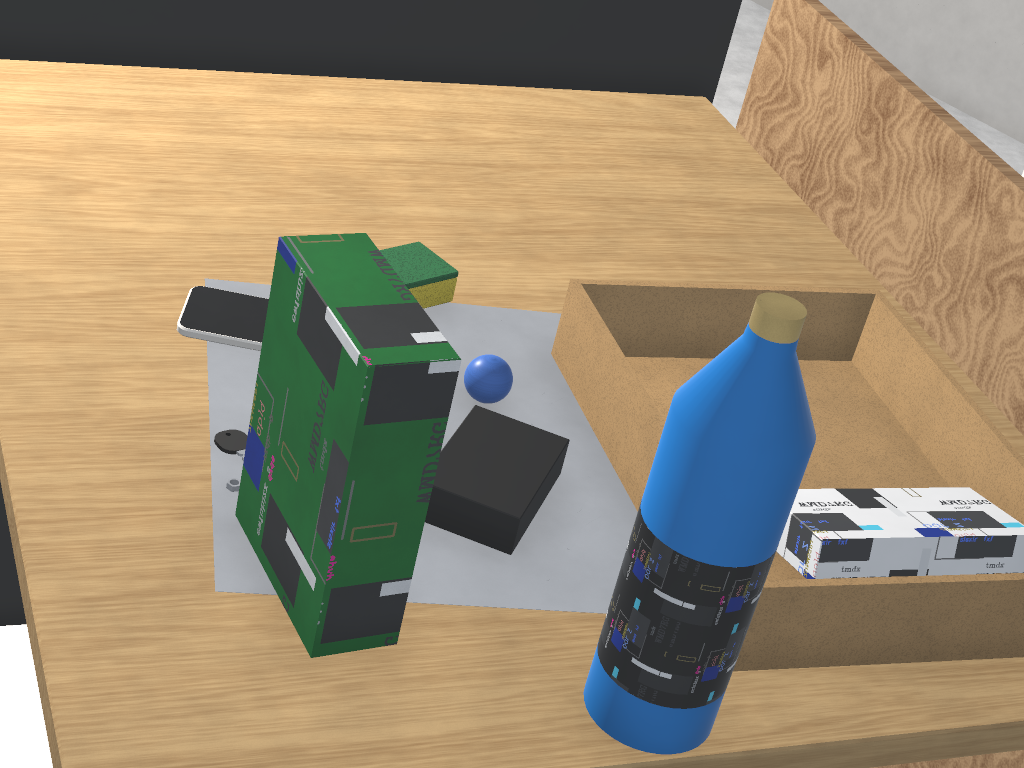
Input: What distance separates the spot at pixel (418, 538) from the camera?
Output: 1.13 metres
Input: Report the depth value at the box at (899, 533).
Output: 1.31 metres
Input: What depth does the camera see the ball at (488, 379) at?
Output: 1.42 metres
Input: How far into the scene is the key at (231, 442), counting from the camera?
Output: 1.33 metres
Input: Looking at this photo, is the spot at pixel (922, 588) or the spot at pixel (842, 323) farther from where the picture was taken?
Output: the spot at pixel (842, 323)
